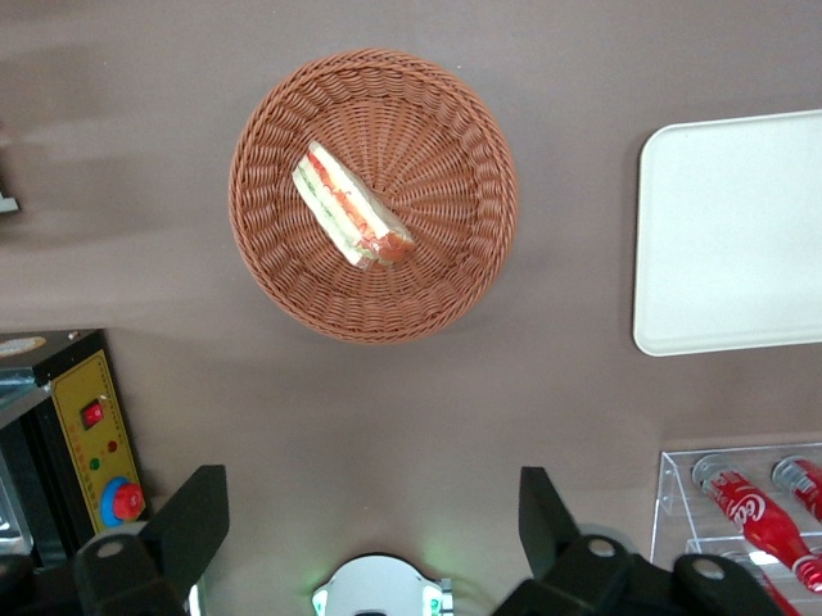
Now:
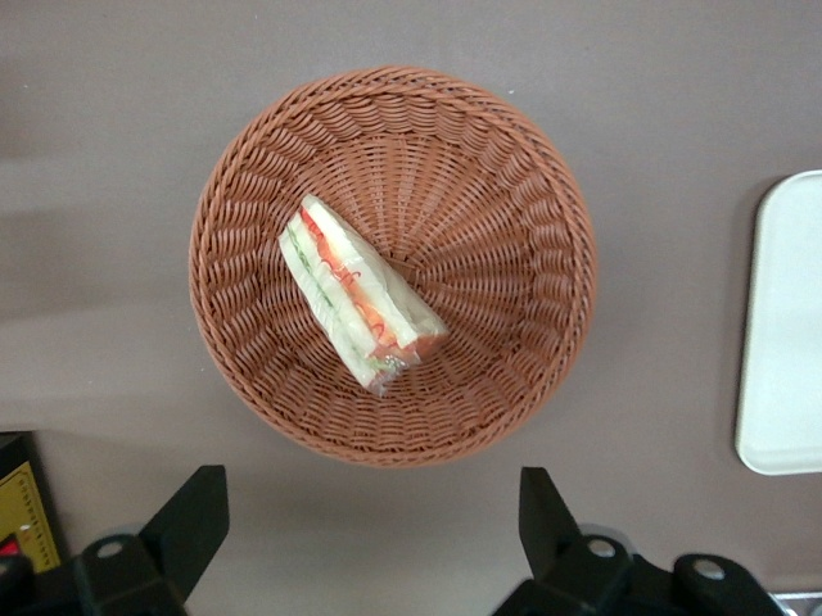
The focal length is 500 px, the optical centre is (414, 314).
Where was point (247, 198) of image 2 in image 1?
[269, 144]
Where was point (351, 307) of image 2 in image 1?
[344, 215]
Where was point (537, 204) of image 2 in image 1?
[477, 148]
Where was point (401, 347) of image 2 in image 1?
[378, 238]
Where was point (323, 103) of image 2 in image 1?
[323, 74]
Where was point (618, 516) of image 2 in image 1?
[548, 392]
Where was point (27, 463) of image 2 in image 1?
[102, 351]
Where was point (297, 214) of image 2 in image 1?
[305, 156]
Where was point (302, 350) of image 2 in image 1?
[308, 261]
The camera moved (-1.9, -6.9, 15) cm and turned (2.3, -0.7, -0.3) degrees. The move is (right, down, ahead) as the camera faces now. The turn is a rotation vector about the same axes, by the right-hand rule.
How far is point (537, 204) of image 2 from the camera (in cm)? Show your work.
Same point in image 1: (477, 148)
Lens distortion: small
With the camera's turn undone = (477, 148) rotated by (-2.3, 0.7, 0.3) degrees = (483, 170)
Shift in x = 483 - 537 = -54 px
Pixels from centre = 483 - 414 = 69 px
Depth = (focal length * move right - pixels from centre * move ahead) / shift = (500 * (-1.9) - 69 * 15) / (-54) = (-950 - 1035) / (-54) = -1985 / (-54) = 36.8 cm
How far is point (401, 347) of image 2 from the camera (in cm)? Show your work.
Same point in image 1: (378, 238)
Lens distortion: small
With the camera's turn undone = (378, 238) rotated by (-2.3, 0.7, 0.3) degrees = (385, 258)
Shift in y = 258 - 347 = -89 px
Pixels from centre = 258 - 314 = -56 px
Depth = (focal length * move down - pixels from centre * move ahead) / shift = (500 * (-6.9) - (-56) * 15) / (-89) = (-3450 - (-840)) / (-89) = -2610 / (-89) = 29.3 cm
